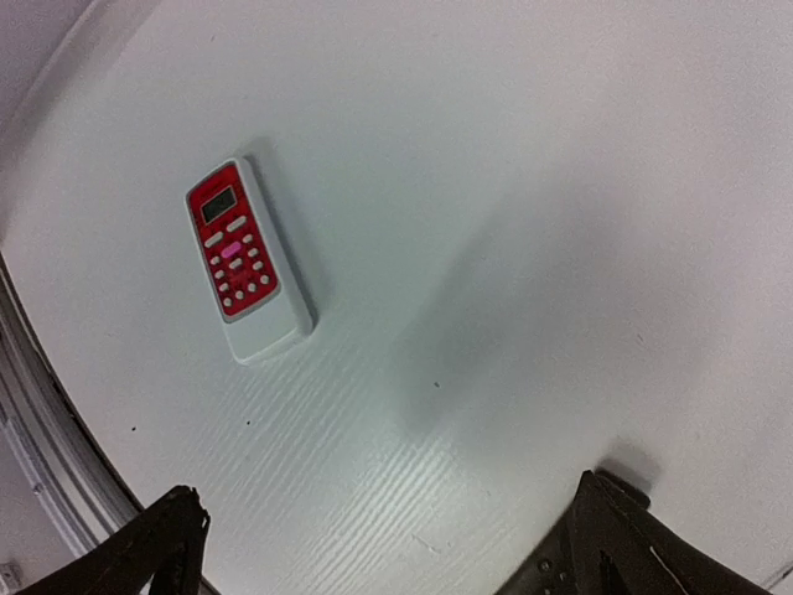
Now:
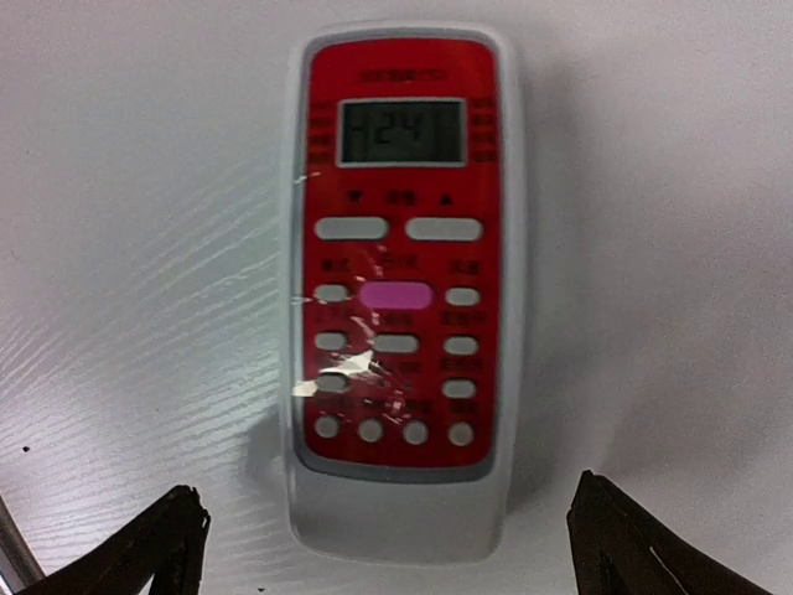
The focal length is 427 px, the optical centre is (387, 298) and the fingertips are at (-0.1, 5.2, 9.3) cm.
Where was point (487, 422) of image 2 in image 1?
[271, 271]
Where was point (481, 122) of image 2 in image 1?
[237, 187]
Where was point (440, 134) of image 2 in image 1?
[228, 198]
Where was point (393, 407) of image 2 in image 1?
[243, 283]
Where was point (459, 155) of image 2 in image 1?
[234, 201]
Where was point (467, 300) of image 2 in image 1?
[249, 238]
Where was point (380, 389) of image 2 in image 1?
[238, 280]
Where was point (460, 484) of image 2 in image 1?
[274, 298]
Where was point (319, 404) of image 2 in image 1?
[223, 295]
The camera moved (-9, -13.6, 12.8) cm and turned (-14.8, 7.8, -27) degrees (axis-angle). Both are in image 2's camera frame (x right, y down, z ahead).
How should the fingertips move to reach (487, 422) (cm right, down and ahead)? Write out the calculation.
Same point in image 1: (271, 271)
Lens distortion: small
With the camera's turn undone = (271, 271) rotated by (14.8, -7.8, 27) degrees = (253, 84)
Disparity in y = 84 − 422 = -338 px
Pixels from centre = 84 − 298 = -214 px
Depth = (focal length × move down − pixels from centre × move ahead) / disparity = (427 × (-13.6) − (-214) × 12.8) / (-338) = (-5807.2 − (-2739.2)) / (-338) = -3068 / (-338) = 9.1 cm
Right of the camera ≈ 2.2 cm
Down from the camera ≈ 2.8 cm
Offset = (right, down, depth) − fingertips = (2.2, 2.8, 9.1) − (-0.1, 5.2, 9.3) = (2.3, -2.4, -0.2) cm
Would closing now pinch that exact spot? no
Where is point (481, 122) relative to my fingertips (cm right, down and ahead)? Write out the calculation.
Same point in image 1: (237, 187)
Lens distortion: too large to triangulate
Depth by eye ≈ 8.3 cm
Right of the camera ≈ 2.0 cm
Down from the camera ≈ -3.7 cm
Offset = (right, down, depth) − fingertips = (2.0, -3.7, 8.3) − (-0.1, 5.2, 9.3) = (2.1, -8.9, -1.0) cm
Would closing now pinch that exact spot? no
